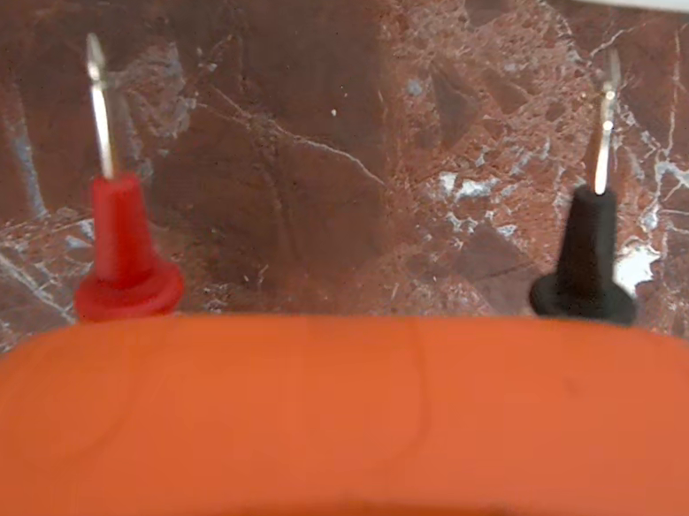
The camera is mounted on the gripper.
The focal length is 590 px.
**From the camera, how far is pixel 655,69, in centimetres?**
19.6 cm

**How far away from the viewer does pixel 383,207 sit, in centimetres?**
19.0 cm

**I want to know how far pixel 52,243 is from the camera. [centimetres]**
17.9 cm

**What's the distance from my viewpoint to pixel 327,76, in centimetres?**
18.2 cm

